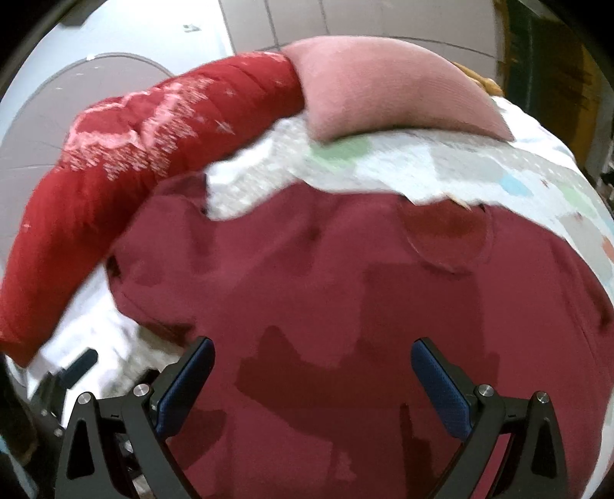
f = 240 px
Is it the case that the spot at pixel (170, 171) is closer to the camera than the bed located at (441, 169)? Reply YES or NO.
NO.
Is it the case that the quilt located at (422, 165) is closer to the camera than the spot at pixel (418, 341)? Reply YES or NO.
NO.
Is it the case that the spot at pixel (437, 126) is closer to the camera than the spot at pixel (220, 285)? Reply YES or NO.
NO.
